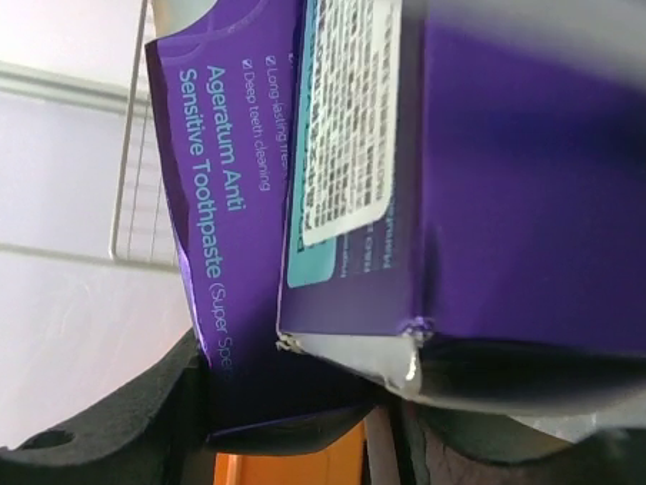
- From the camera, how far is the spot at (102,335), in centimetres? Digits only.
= 75.3
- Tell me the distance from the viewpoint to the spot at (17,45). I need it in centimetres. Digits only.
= 64.3
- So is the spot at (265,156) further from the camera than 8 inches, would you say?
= No
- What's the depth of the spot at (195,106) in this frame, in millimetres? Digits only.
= 108
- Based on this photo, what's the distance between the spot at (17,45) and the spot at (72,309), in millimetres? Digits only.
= 338
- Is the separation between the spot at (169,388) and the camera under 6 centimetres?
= No
